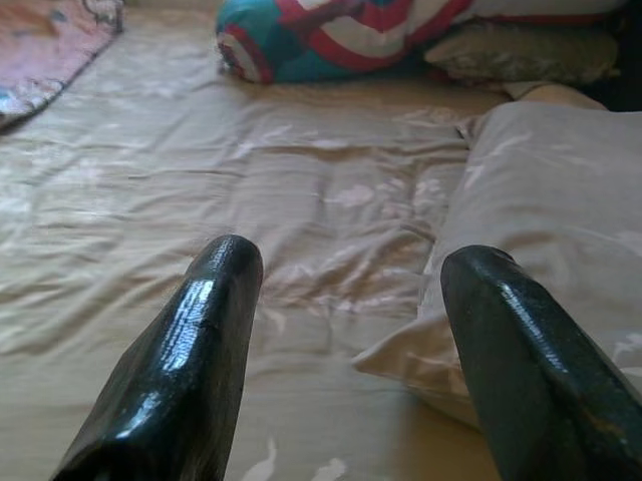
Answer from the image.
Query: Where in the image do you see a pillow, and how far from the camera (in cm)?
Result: (562, 199), 46 cm
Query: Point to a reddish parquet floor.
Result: no reddish parquet floor in this image
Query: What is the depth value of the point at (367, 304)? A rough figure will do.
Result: approx. 48 cm
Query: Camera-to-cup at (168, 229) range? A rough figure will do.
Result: no cup visible
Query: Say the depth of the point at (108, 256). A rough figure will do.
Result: approx. 51 cm
